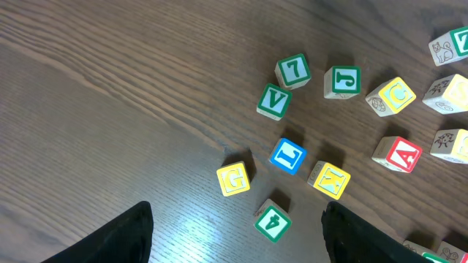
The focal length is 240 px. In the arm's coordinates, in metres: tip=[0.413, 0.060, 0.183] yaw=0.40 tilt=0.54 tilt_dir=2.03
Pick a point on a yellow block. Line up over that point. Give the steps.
Yellow block: pixel (232, 177)
Spot straight below the gripper: (239, 175)
Error right in the image ≈ -0.007 m
Error up in the image ≈ -0.002 m
Image right, in the arm's axes = (cos(yaw), sin(yaw)) = (cos(0.40), sin(0.40)) = (0.921, 0.389)
Image up, in the arm's axes = (-sin(yaw), cos(yaw)) = (-0.389, 0.921)
Move = error right × image right + error up × image up = -0.007 × (0.921, 0.389) + (-0.002) × (-0.389, 0.921) = (-0.006, -0.005) m
Target = tip + move = (0.413, 0.060) + (-0.006, -0.005) = (0.407, 0.055) m
Distance to move = √((-0.006)² + (-0.005)²) = 0.008 m
Already lined up (within 0.02 m)? 0.008 < 0.02, so yes
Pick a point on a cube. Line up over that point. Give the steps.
Cube: pixel (392, 96)
Spot straight below the gripper: (239, 175)
Error right in the image ≈ 0.161 m
Error up in the image ≈ 0.086 m
Image right, in the arm's axes = (cos(yaw), sin(yaw)) = (cos(0.40), sin(0.40)) = (0.921, 0.389)
Image up, in the arm's axes = (-sin(yaw), cos(yaw)) = (-0.389, 0.921)
Move = error right × image right + error up × image up = 0.161 × (0.921, 0.389) + 0.086 × (-0.389, 0.921) = (0.115, 0.142) m
Target = tip + move = (0.413, 0.060) + (0.115, 0.142) = (0.528, 0.202) m
Distance to move = √(0.115² + 0.142²) = 0.183 m
Already lined up (within 0.02 m)? 0.183 ≥ 0.02, so no
